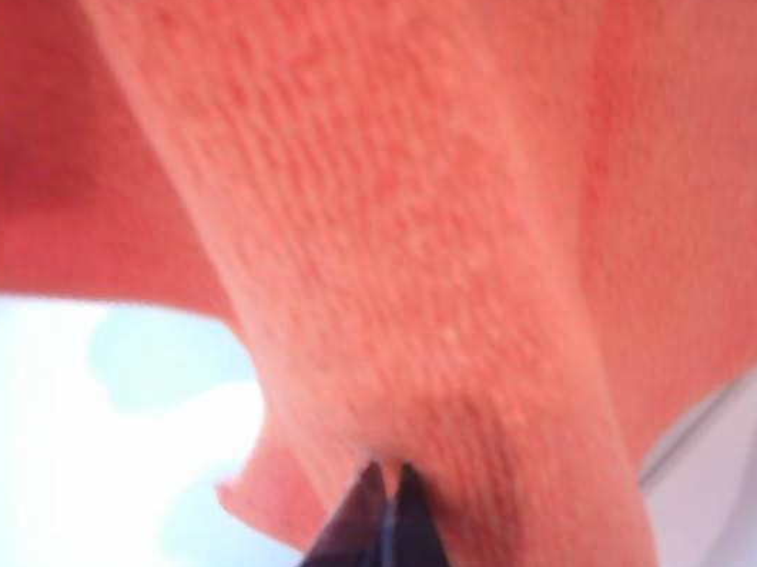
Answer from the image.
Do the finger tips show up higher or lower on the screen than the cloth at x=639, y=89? lower
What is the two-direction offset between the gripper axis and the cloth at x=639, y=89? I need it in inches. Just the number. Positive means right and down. [1.7, -1.7]
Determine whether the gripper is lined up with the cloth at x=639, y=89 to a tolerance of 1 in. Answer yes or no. no
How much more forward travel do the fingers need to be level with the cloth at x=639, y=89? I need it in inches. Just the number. 2.1
